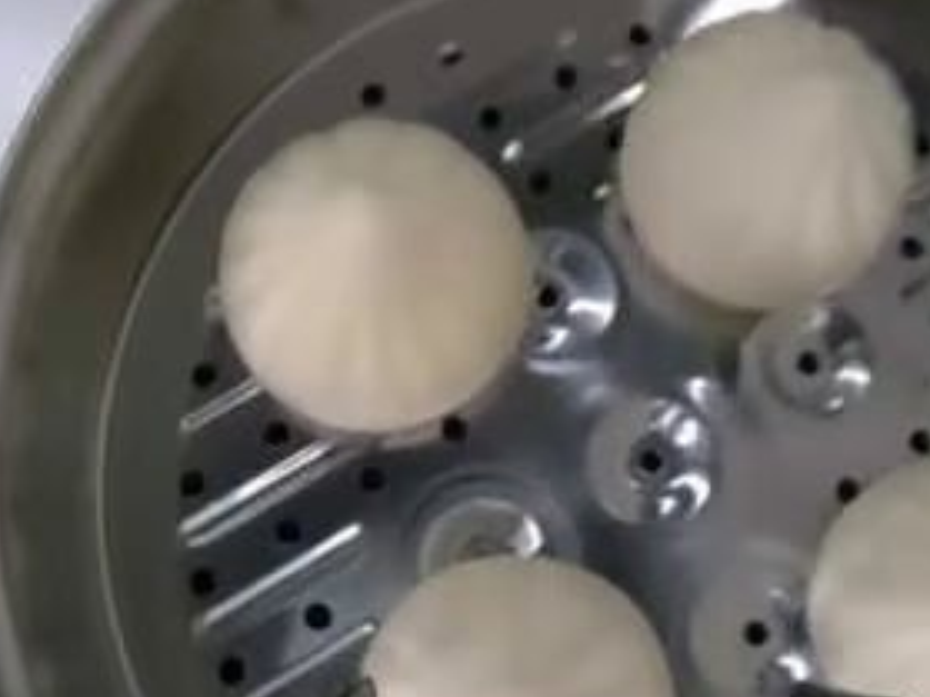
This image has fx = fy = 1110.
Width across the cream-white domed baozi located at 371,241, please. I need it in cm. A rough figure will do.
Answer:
7 cm.
